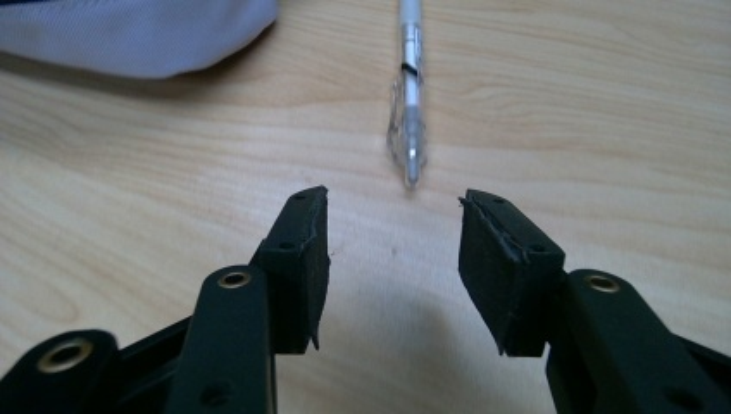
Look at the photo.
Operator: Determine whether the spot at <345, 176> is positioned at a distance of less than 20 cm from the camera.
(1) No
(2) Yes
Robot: 2
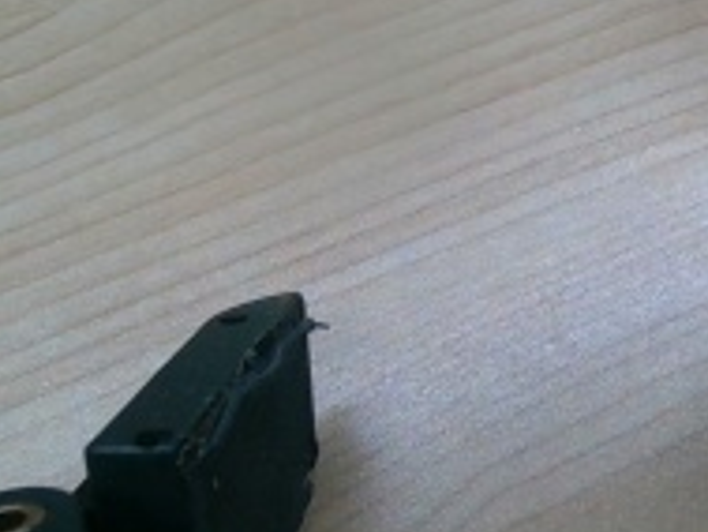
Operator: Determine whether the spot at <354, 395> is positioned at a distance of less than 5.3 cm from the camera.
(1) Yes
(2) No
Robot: 2
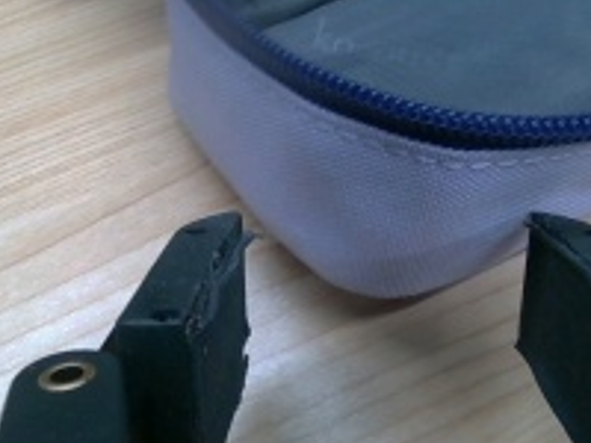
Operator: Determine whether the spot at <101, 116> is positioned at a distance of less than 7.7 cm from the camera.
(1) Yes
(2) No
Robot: 2
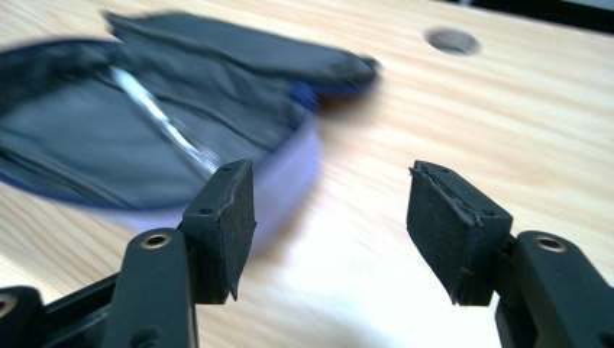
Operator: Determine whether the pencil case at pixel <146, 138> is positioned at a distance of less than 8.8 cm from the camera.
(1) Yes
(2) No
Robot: 2
